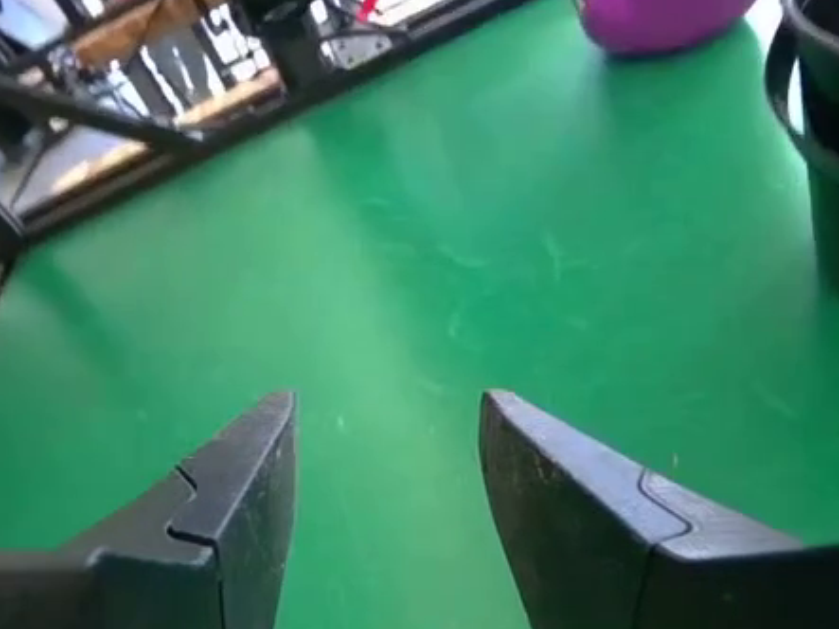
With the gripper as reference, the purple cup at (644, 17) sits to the right.
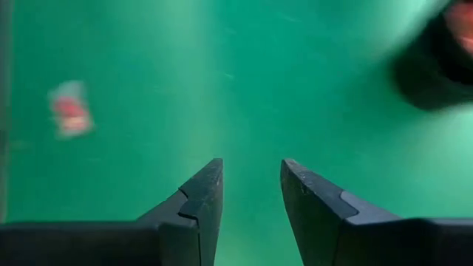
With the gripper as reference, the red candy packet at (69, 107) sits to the left.
